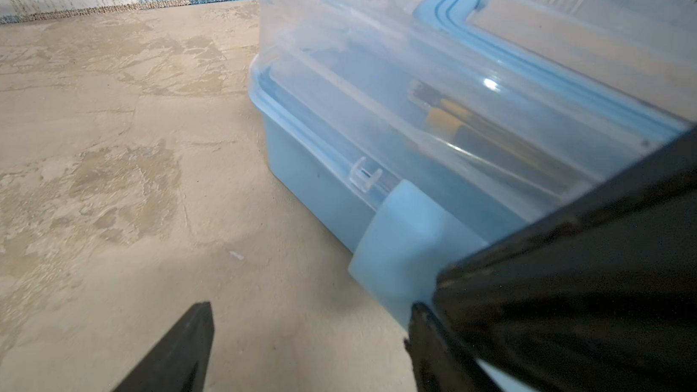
Specify the displacement of the fingertips to the lid, resolved along the gripper's left-right, up-down and forward-back axes. Give it in meters. right: 0.047m, up: 0.072m, forward: 0.029m
